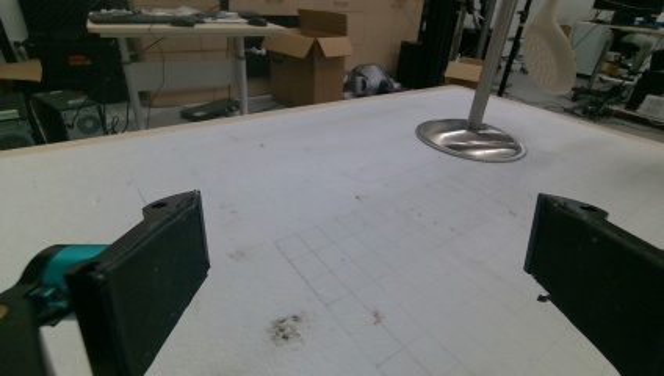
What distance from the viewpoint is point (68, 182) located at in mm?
320

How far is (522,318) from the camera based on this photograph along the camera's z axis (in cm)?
21.5

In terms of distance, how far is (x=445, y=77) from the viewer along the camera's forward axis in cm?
268.6

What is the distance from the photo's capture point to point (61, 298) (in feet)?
0.20

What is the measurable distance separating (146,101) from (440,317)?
8.734ft

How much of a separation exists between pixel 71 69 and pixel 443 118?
2554mm

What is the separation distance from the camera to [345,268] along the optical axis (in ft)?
0.80

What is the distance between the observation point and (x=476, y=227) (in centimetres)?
29.7

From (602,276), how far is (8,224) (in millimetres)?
362

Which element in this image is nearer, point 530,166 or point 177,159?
point 177,159

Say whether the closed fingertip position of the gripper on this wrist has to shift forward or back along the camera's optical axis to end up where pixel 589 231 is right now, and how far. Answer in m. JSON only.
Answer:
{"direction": "back", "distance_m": 0.045}

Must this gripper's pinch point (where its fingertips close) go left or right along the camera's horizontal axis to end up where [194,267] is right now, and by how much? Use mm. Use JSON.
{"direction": "left", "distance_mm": 43}

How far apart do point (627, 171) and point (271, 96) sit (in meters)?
2.48

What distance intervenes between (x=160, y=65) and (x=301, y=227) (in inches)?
74.73

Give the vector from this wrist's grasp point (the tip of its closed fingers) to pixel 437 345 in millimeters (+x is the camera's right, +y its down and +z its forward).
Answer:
(51, 83, 82)

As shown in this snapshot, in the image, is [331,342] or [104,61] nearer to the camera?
[331,342]

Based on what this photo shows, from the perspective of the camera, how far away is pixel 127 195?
309 millimetres

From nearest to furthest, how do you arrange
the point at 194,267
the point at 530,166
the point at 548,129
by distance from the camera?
the point at 194,267, the point at 530,166, the point at 548,129

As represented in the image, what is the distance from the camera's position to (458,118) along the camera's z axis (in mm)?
562

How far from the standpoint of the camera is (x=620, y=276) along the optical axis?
63 millimetres

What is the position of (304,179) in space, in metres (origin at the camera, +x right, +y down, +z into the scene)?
(-0.029, -0.009, 0.354)

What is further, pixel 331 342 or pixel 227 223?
pixel 227 223

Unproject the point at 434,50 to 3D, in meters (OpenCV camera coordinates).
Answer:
(0.736, -0.989, 2.442)

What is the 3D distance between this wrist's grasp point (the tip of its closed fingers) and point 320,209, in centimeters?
19.6

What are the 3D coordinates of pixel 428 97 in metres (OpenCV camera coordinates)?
(0.186, -0.175, 0.658)

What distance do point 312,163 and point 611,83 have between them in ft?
14.82

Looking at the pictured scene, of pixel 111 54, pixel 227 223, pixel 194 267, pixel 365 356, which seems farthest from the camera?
pixel 111 54
